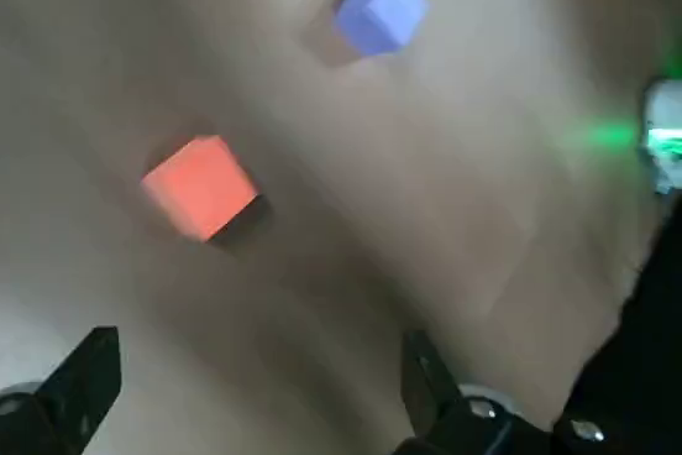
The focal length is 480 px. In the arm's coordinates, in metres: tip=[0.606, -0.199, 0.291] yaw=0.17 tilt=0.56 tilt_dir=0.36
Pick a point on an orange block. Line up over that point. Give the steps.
Orange block: at (200, 186)
Where the gripper would land: (104, 233)
Gap right in the image ≈ 0.063 m
Gap up in the image ≈ 0.041 m
Image right, in the arm's axes = (cos(yaw), sin(yaw)) = (cos(0.17), sin(0.17)) = (0.986, 0.169)
Image up, in the arm's axes = (-sin(yaw), cos(yaw)) = (-0.169, 0.986)
Move = gap right × image right + gap up × image up = 0.063 × (0.986, 0.169) + 0.041 × (-0.169, 0.986) = (0.055, 0.051) m
Goal = tip + move = (0.606, -0.199) + (0.055, 0.051) = (0.661, -0.148) m
Distance to move = √(0.055² + 0.051²) = 0.075 m
Lined up to begin with (within 0.02 m)? 0.075 ≥ 0.02, so no
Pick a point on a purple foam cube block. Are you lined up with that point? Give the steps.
Purple foam cube block: at (381, 12)
Where the gripper would land: (104, 233)
Gap right in the image ≈ 0.248 m
Gap up in the image ≈ 0.207 m
Image right, in the arm's axes = (cos(yaw), sin(yaw)) = (cos(0.17), sin(0.17)) = (0.986, 0.169)
Image up, in the arm's axes = (-sin(yaw), cos(yaw)) = (-0.169, 0.986)
Move = gap right × image right + gap up × image up = 0.248 × (0.986, 0.169) + 0.207 × (-0.169, 0.986) = (0.210, 0.246) m
Goal = tip + move = (0.606, -0.199) + (0.210, 0.246) = (0.816, 0.047) m
Distance to move = √(0.210² + 0.246²) = 0.323 m
Lined up (within 0.02 m)? 0.323 ≥ 0.02, so no
